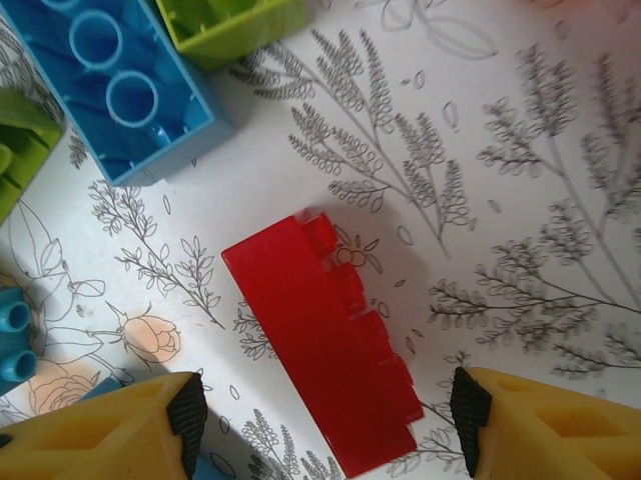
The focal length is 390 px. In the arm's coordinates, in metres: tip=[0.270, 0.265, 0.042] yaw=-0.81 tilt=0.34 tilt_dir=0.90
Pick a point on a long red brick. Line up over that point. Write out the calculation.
Long red brick: at (321, 370)
Spot straight below the gripper: (328, 388)
Offset right in the picture ≈ -0.002 m
Offset up in the picture ≈ 0.005 m
Picture right, in the arm's axes = (cos(yaw), sin(yaw)) = (cos(-0.81), sin(-0.81)) = (0.689, -0.724)
Picture up, in the arm's axes = (-sin(yaw), cos(yaw)) = (0.724, 0.689)
Move = offset right × picture right + offset up × picture up = -0.002 × (0.689, -0.724) + 0.005 × (0.724, 0.689) = (0.002, 0.005) m
Goal = tip + move = (0.270, 0.265) + (0.002, 0.005) = (0.272, 0.270) m
Distance to move = √(0.002² + 0.005²) = 0.005 m
Lined up already (within 0.02 m)? 0.005 < 0.02, so yes
